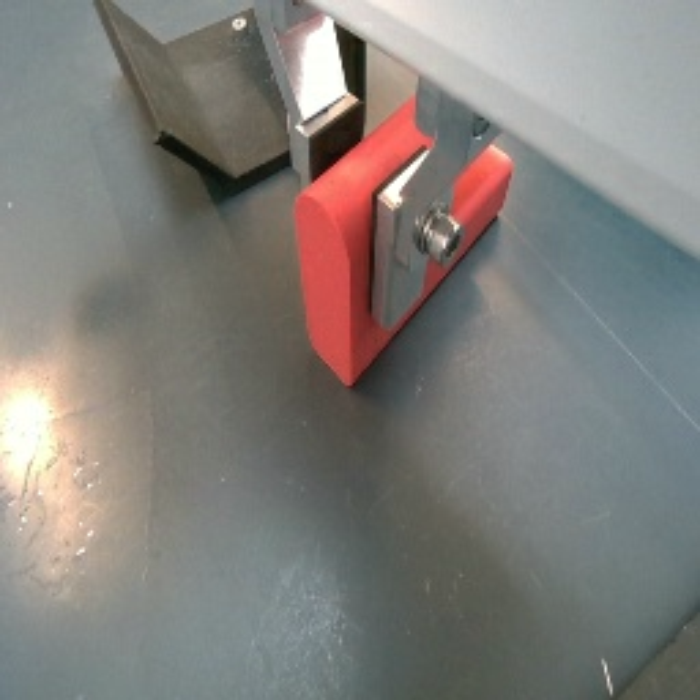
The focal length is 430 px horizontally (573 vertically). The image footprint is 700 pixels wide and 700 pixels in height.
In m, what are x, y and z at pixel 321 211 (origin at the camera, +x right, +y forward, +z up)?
(-0.006, 0.124, 0.030)

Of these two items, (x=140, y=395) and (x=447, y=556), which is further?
(x=140, y=395)

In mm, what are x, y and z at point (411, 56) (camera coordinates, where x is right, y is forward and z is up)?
(13, 81, 42)

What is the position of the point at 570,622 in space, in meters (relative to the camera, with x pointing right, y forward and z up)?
(0.068, 0.125, -0.061)

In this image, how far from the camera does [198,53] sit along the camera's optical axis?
0.261 meters

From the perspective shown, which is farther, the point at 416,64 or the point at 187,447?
the point at 187,447

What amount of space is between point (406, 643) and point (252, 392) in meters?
0.084

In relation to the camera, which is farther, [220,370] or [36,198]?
[36,198]

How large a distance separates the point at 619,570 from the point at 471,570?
0.046 meters

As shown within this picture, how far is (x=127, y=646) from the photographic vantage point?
12.7 cm

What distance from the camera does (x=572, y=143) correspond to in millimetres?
64

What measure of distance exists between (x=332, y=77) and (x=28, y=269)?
0.528 feet

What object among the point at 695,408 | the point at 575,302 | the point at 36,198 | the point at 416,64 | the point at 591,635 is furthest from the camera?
the point at 36,198

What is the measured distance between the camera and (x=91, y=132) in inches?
9.56

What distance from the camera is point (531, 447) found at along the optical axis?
150 mm

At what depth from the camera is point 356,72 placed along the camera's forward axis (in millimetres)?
215

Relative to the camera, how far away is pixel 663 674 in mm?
110

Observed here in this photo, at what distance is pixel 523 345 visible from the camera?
168 mm

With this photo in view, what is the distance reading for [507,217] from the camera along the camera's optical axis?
19.9 centimetres

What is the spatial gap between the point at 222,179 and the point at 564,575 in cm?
18.6

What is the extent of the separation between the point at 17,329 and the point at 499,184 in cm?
21.4

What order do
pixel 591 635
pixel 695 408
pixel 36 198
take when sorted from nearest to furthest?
pixel 591 635 → pixel 695 408 → pixel 36 198

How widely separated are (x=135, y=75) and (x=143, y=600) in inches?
6.76
